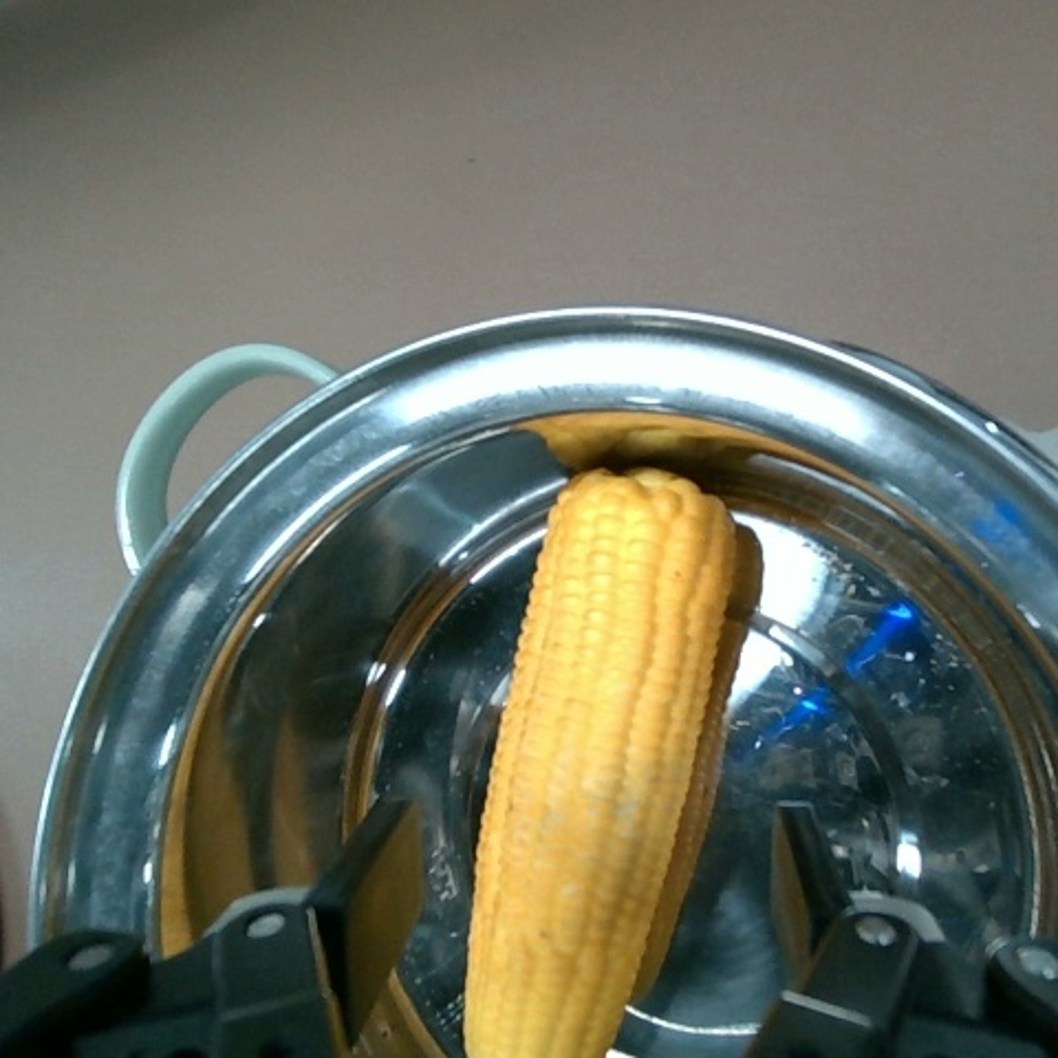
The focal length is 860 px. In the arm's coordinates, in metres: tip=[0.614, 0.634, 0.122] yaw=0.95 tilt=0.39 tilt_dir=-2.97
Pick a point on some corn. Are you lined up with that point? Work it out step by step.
Corn: pixel (611, 728)
Where the gripper would land: (654, 811)
Error right in the picture ≈ -0.008 m
Error up in the picture ≈ 0.019 m
Picture right, in the arm's axes = (cos(yaw), sin(yaw)) = (cos(0.95), sin(0.95)) = (0.582, 0.813)
Picture up, in the arm's axes = (-sin(yaw), cos(yaw)) = (-0.813, 0.582)
Move = error right × picture right + error up × picture up = -0.008 × (0.582, 0.813) + 0.019 × (-0.813, 0.582) = (-0.020, 0.005) m
Goal = tip + move = (0.614, 0.634) + (-0.020, 0.005) = (0.594, 0.639) m
Distance to move = √((-0.020)² + 0.005²) = 0.021 m
Lined up (within 0.02 m)? 0.021 ≥ 0.02, so no
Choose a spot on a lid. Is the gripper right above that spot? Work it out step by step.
Lid: pixel (973, 677)
Where the gripper would land: (654, 811)
Error right in the picture ≈ 0.074 m
Error up in the picture ≈ 0.029 m
Picture right, in the arm's axes = (cos(yaw), sin(yaw)) = (cos(0.95), sin(0.95)) = (0.582, 0.813)
Picture up, in the arm's axes = (-sin(yaw), cos(yaw)) = (-0.813, 0.582)
Move = error right × picture right + error up × picture up = 0.074 × (0.582, 0.813) + 0.029 × (-0.813, 0.582) = (0.019, 0.077) m
Goal = tip + move = (0.614, 0.634) + (0.019, 0.077) = (0.633, 0.711) m
Distance to move = √(0.019² + 0.077²) = 0.079 m
Lined up (within 0.02 m)? 0.079 ≥ 0.02, so no
